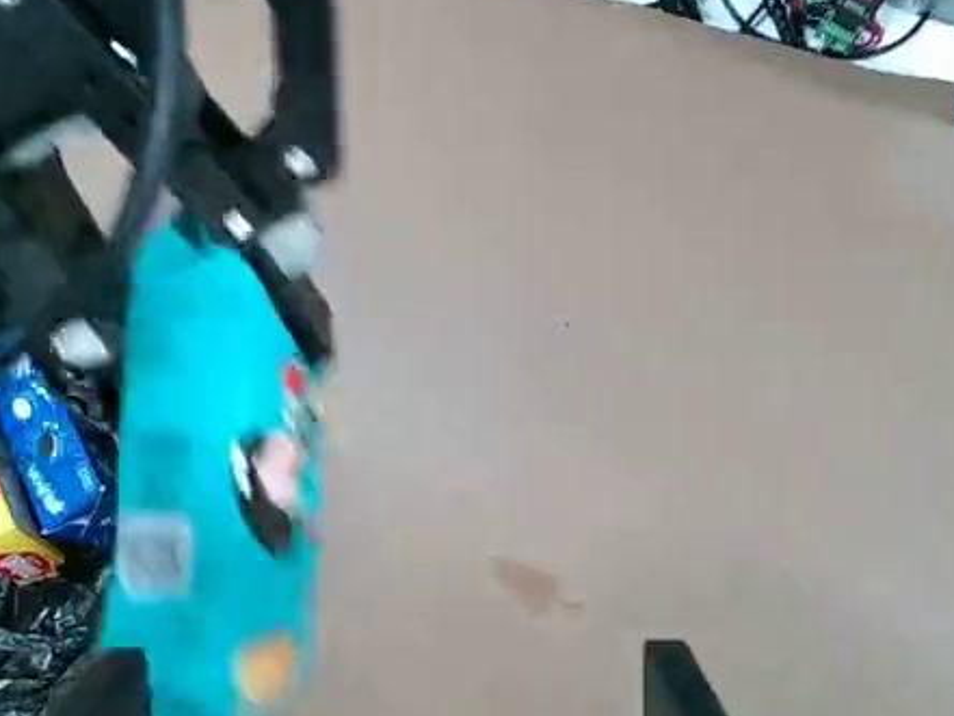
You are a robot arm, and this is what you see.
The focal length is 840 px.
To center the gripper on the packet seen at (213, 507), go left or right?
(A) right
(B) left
(B) left

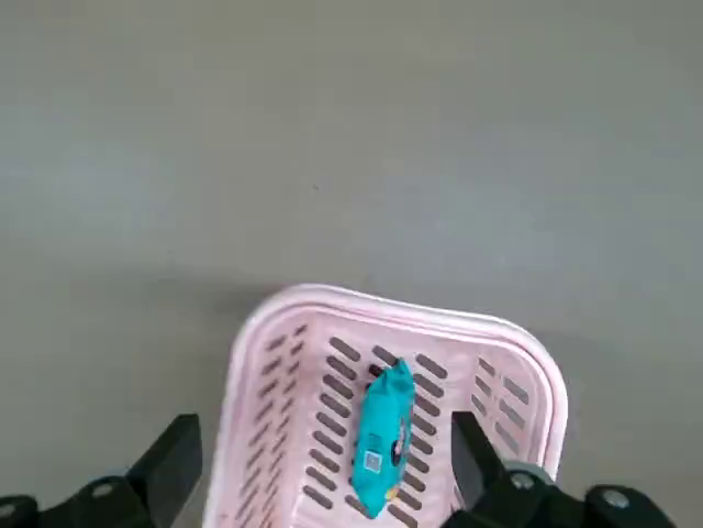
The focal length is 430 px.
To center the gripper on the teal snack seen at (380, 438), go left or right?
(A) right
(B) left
(A) right

